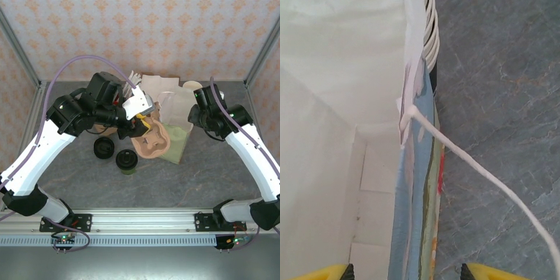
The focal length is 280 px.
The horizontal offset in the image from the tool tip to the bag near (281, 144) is 10.4 cm to the left.
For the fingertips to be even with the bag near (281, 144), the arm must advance 15.0 cm.
